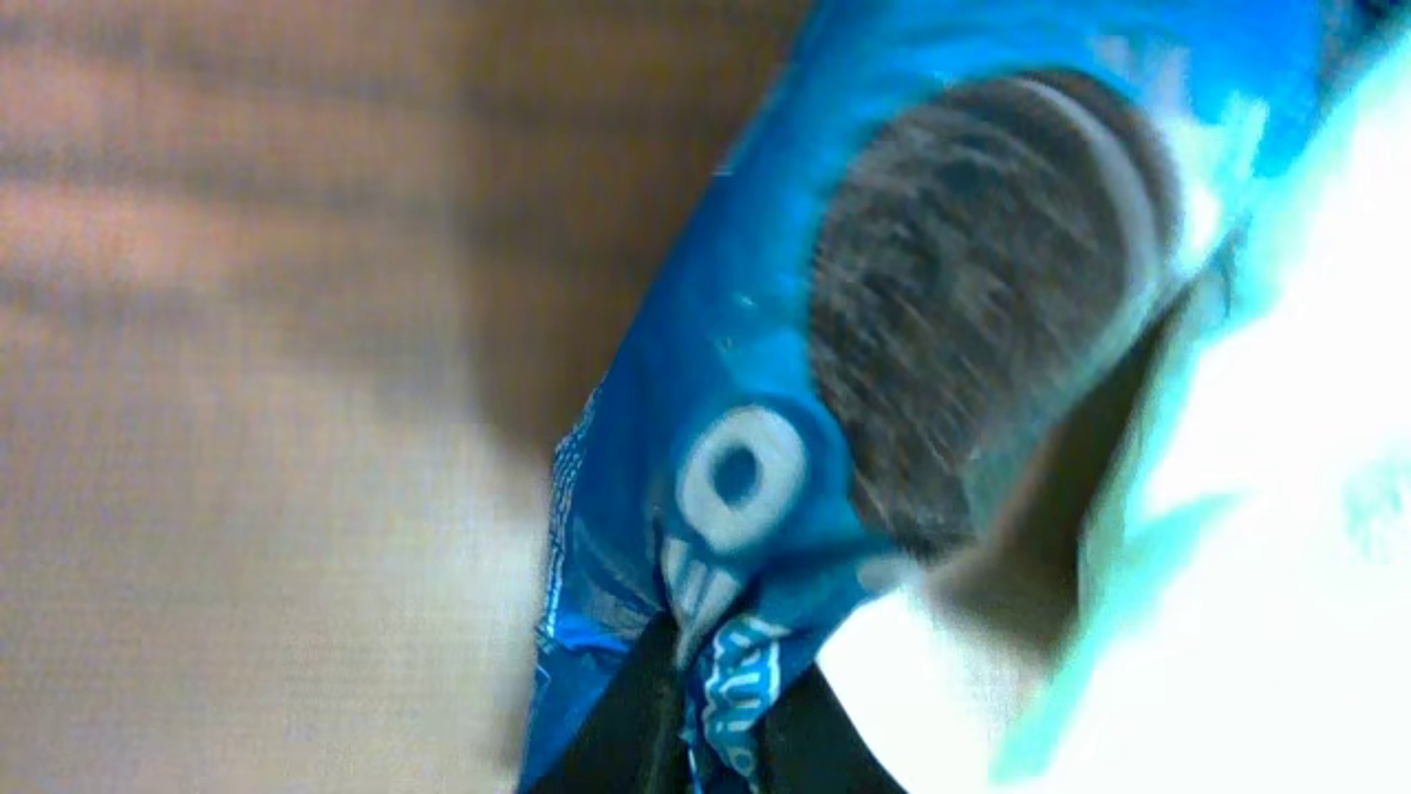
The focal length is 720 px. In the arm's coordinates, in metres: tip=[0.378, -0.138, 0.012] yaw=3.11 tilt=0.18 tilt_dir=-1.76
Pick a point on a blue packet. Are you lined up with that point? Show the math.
Blue packet: at (708, 530)
Where the gripper would land: (700, 574)
Error right in the picture: about 0.000 m
Error up in the picture: about 0.020 m
Picture right, in the arm's axes = (cos(yaw), sin(yaw)) = (cos(3.11), sin(3.11)) = (-1.000, 0.032)
Picture up, in the arm's axes = (-sin(yaw), cos(yaw)) = (-0.032, -1.000)
Move = error right * picture right + error up * picture up = 0.000 * (-1.000, 0.032) + 0.020 * (-0.032, -1.000) = (-0.001, -0.020) m
New position = tip + move = (0.378, -0.138) + (-0.001, -0.020) = (0.377, -0.158) m
Length of the move = sqrt((-0.001)^2 + (-0.020)^2) = 0.02002 m
Lined up (within 0.02 m)? 0.02002 >= 0.02, so no
